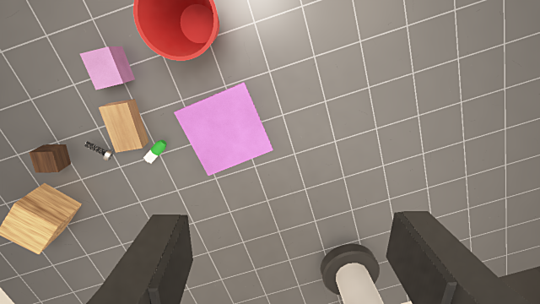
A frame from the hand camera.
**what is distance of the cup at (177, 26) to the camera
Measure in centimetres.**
31.3

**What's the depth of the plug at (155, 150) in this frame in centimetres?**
36.3

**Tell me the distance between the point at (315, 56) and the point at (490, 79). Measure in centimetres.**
22.9

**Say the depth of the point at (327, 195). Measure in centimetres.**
41.6

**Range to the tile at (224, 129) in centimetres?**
36.4

